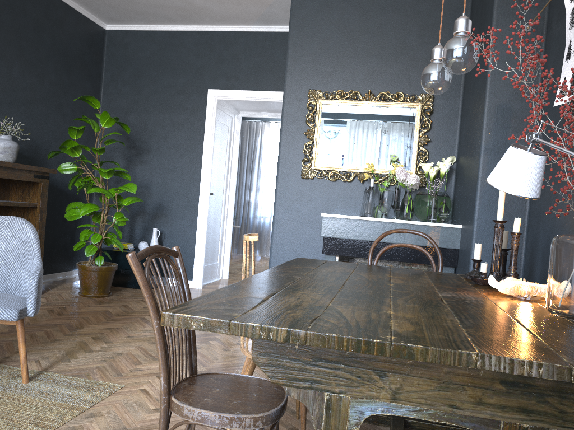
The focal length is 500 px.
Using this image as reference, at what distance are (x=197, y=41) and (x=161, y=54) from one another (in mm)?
467

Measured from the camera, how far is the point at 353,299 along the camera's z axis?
142 cm

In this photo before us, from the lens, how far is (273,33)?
553cm

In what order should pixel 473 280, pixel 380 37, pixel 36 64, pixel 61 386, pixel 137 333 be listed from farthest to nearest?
pixel 36 64
pixel 380 37
pixel 137 333
pixel 61 386
pixel 473 280

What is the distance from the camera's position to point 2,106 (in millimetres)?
4494

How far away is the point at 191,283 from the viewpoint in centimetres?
571

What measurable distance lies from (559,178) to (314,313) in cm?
185

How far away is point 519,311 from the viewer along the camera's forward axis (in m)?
1.47

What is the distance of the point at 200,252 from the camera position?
18.6 feet

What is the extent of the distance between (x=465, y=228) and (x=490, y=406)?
235cm

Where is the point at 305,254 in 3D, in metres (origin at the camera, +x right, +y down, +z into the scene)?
(0.16, 0.27, 4.31)

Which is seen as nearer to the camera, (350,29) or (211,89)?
(350,29)

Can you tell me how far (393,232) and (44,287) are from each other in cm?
378

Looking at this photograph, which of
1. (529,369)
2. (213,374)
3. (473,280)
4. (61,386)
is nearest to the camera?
(529,369)

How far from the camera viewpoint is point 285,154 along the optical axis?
4.34 m

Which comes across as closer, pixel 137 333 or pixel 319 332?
pixel 319 332

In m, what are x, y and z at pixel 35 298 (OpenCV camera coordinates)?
(-1.20, 0.36, 2.38)

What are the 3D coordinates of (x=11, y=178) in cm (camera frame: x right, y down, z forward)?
(-228, -37, 411)

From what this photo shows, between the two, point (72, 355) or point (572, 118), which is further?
point (72, 355)

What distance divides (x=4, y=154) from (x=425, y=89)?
3.68m

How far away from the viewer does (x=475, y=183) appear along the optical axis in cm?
307

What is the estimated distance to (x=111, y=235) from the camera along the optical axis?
4941mm

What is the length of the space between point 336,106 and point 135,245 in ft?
9.94
